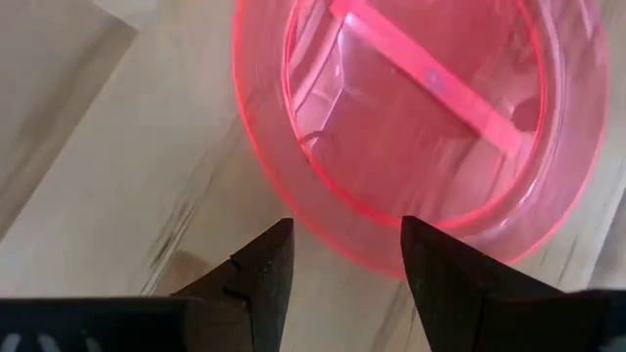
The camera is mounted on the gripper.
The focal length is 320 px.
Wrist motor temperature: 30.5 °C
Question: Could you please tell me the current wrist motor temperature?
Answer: 30.5 °C

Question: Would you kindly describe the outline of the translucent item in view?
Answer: Round

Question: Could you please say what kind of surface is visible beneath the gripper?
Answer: A light wood-look surface

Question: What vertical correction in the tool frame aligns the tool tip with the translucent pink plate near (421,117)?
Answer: Up 3.3 cm

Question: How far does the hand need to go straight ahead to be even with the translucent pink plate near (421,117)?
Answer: Around 3.2 cm

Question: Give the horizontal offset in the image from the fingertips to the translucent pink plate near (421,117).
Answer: Right 3.0 cm

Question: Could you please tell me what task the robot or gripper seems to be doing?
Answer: Reaching toward a pink dish

